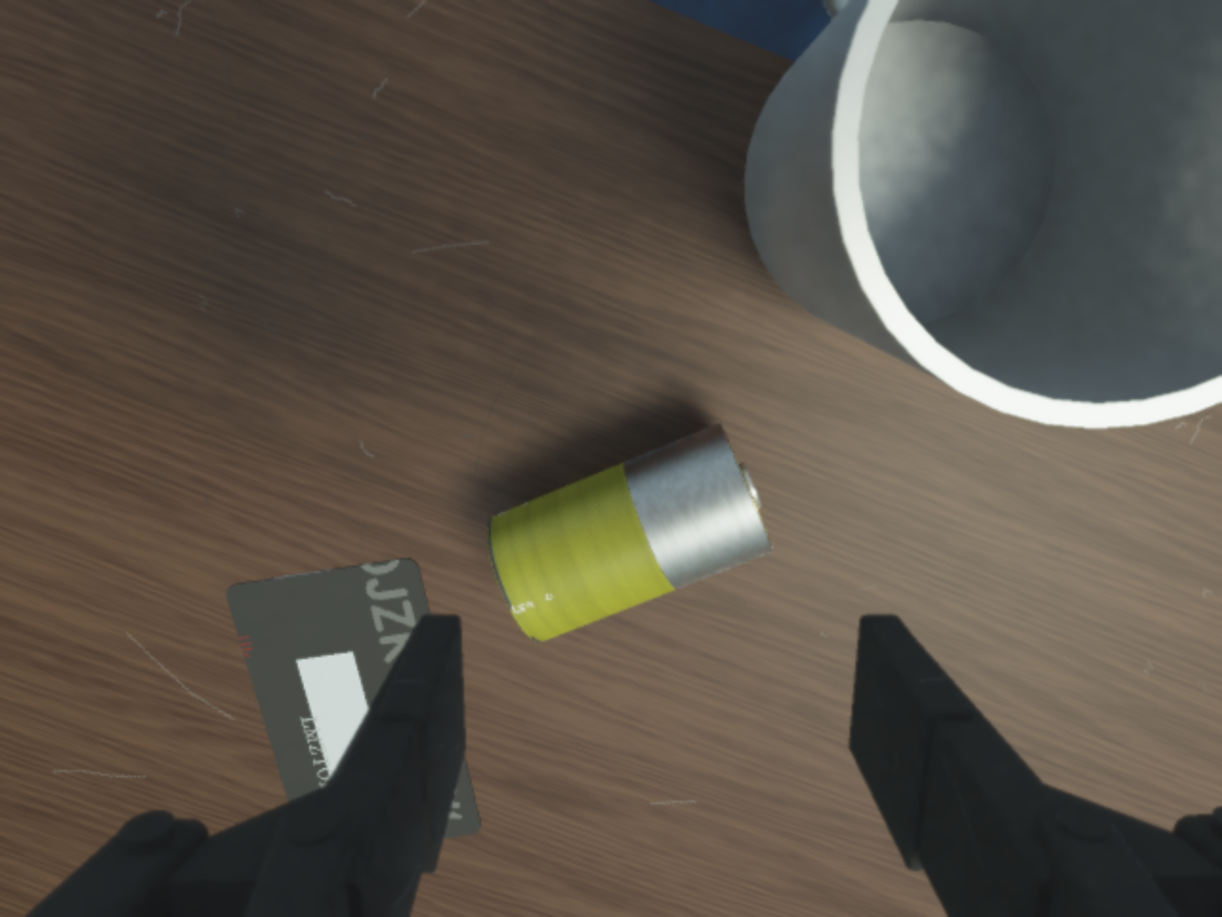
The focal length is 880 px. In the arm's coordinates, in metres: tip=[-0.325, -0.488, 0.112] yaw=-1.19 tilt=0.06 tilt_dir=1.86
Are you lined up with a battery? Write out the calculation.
Battery: pixel (627, 535)
Spot straight below the gripper: (655, 538)
Offset right in the image ≈ -0.006 m
Offset up in the image ≈ 0.000 m
Image right, in the arm's axes = (cos(yaw), sin(yaw)) = (cos(-1.19), sin(-1.19)) = (0.372, -0.928)
Image up, in the arm's axes = (-sin(yaw), cos(yaw)) = (0.928, 0.372)
Move = offset right × image right + offset up × image up = -0.006 × (0.372, -0.928) + 0.000 × (0.928, 0.372) = (-0.002, 0.006) m
New position = tip + move = (-0.325, -0.488) + (-0.002, 0.006) = (-0.327, -0.482) m
Length of the move = √((-0.002)² + 0.006²) = 0.006 m
Lined up (within 0.02 m)? 0.006 < 0.02, so yes
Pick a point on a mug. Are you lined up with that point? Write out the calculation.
Mug: pixel (1009, 197)
Spot straight below the gripper: (655, 538)
Offset right in the image ≈ 0.080 m
Offset up in the image ≈ 0.074 m
Image right, in the arm's axes = (cos(yaw), sin(yaw)) = (cos(-1.19), sin(-1.19)) = (0.372, -0.928)
Image up, in the arm's axes = (-sin(yaw), cos(yaw)) = (0.928, 0.372)
Move = offset right × image right + offset up × image up = 0.080 × (0.372, -0.928) + 0.074 × (0.928, 0.372) = (0.098, -0.047) m
New position = tip + move = (-0.325, -0.488) + (0.098, -0.047) = (-0.227, -0.535) m
Length of the move = √(0.098² + (-0.047)²) = 0.109 m
Lined up (within 0.02 m)? 0.109 ≥ 0.02, so no
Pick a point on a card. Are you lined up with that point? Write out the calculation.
Card: pixel (331, 663)
Spot straight below the gripper: (655, 538)
Offset right in the image ≈ -0.088 m
Offset up in the image ≈ -0.050 m
Image right, in the arm's axes = (cos(yaw), sin(yaw)) = (cos(-1.19), sin(-1.19)) = (0.372, -0.928)
Image up, in the arm's axes = (-sin(yaw), cos(yaw)) = (0.928, 0.372)
Move = offset right × image right + offset up × image up = -0.088 × (0.372, -0.928) + (-0.050) × (0.928, 0.372) = (-0.079, 0.063) m
New position = tip + move = (-0.325, -0.488) + (-0.079, 0.063) = (-0.404, -0.425) m
Length of the move = √((-0.079)² + 0.063²) = 0.101 m
Lined up (within 0.02 m)? 0.101 ≥ 0.02, so no
